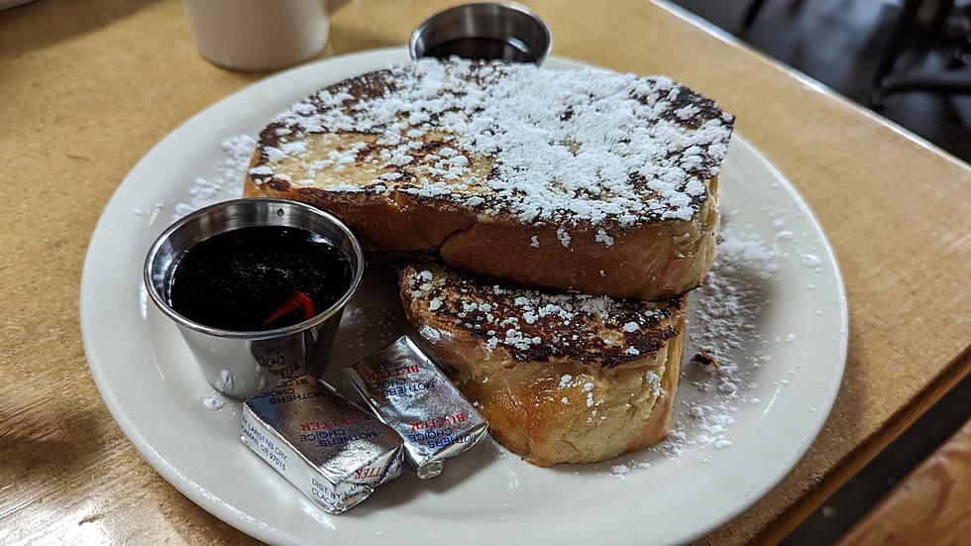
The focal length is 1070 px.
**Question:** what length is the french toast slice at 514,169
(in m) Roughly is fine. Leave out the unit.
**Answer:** 0.14

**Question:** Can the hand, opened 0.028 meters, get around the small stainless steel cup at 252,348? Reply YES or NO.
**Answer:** NO

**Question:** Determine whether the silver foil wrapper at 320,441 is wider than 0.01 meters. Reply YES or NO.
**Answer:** YES

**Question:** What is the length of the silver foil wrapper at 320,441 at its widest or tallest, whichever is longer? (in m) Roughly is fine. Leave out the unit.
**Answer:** 0.04

